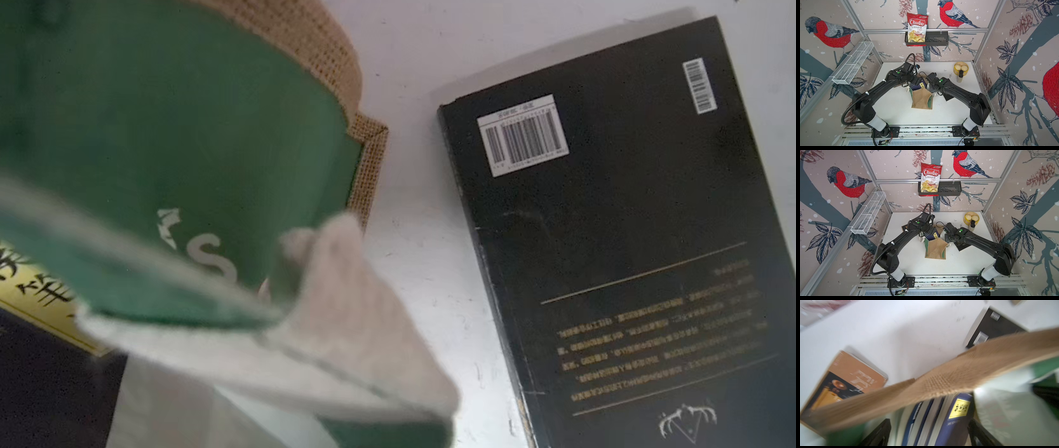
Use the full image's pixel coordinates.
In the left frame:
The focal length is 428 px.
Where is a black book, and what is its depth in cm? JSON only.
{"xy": [641, 270], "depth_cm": 21.0}
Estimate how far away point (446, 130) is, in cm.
21.9
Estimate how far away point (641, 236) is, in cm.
21.0
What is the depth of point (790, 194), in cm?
22.7
